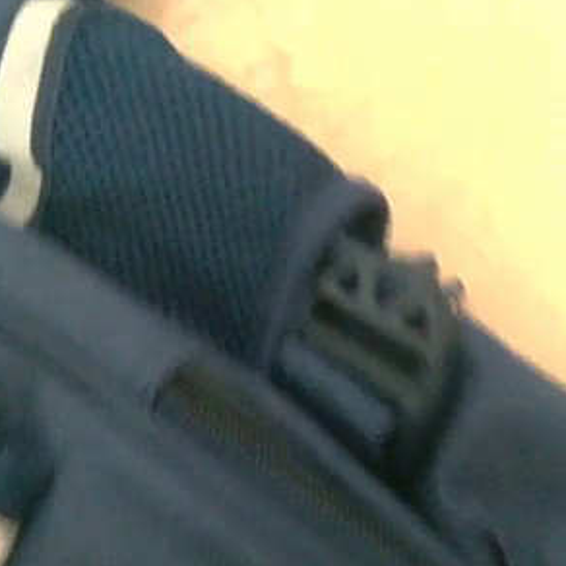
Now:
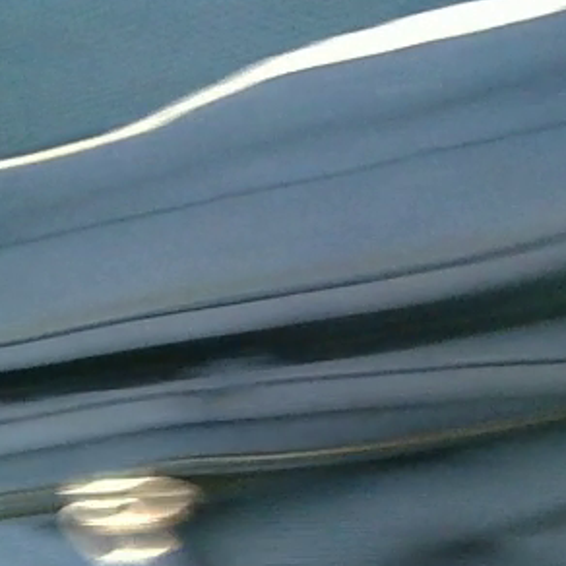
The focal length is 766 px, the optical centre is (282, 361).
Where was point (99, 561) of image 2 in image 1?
out of view
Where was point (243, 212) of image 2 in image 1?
out of view
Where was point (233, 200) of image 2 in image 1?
out of view
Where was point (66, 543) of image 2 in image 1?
out of view
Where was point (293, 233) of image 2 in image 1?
out of view
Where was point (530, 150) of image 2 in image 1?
out of view
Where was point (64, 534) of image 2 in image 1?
out of view
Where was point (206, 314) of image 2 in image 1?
out of view
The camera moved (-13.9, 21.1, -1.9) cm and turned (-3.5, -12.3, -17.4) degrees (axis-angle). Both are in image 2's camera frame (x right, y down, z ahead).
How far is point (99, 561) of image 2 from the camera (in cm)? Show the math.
Same point in image 1: out of view, so can't triangulate
Estimated depth ≈ 17.9 cm
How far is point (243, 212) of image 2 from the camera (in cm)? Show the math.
Same point in image 1: out of view, so can't triangulate
Estimated depth ≈ 15.4 cm
